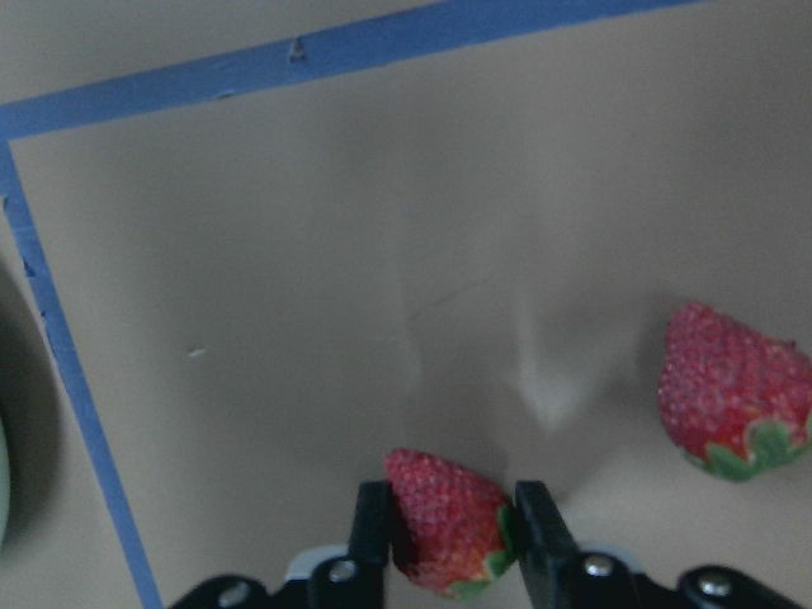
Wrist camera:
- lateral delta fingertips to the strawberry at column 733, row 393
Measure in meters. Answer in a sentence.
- That's 0.049 meters to the right.
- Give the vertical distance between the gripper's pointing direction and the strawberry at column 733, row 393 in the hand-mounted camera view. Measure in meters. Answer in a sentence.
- I'd say 0.047 meters up.
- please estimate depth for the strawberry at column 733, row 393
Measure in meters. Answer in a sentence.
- Its depth is about 0.110 meters.
